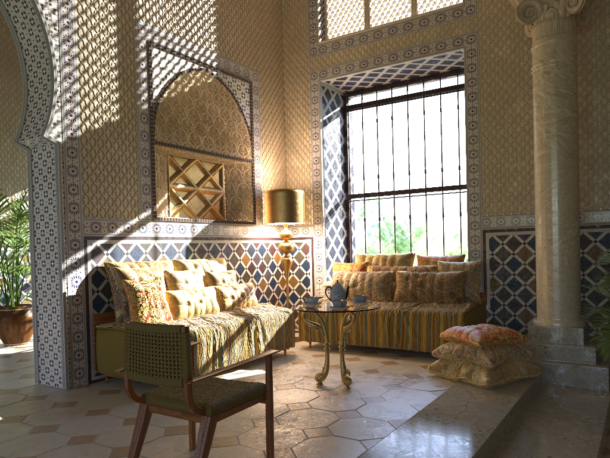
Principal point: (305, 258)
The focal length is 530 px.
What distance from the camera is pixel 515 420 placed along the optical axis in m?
5.62

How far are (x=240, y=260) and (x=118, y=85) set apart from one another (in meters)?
3.58

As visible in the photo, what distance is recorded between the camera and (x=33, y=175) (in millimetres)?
6918

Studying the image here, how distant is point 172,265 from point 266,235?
2687 millimetres

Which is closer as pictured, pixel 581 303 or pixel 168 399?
pixel 168 399

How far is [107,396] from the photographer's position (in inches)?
248

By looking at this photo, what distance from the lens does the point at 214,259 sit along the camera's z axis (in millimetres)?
8815

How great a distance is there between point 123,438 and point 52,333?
2.59 metres

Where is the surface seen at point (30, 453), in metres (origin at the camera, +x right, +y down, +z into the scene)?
(-2.37, 1.68, 4.54)

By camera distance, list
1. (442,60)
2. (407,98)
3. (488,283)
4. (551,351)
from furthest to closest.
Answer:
1. (407,98)
2. (442,60)
3. (488,283)
4. (551,351)

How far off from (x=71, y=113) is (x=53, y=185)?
0.96 metres

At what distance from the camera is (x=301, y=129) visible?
34.7ft

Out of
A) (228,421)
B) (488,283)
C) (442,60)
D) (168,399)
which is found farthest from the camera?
(442,60)

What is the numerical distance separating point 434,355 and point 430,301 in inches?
66.7

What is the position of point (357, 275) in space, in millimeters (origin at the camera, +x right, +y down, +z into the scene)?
(918, 291, 9184)

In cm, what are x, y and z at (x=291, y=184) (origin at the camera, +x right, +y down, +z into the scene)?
(-29, -151, 1075)

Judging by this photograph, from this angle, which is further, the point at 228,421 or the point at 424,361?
the point at 424,361

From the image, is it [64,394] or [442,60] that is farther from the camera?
[442,60]

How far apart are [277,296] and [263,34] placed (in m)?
5.09

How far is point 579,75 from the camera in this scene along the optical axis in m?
7.87

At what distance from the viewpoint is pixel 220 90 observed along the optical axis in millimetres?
9149

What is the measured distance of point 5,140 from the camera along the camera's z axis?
36.2 feet

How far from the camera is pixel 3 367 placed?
8162 mm
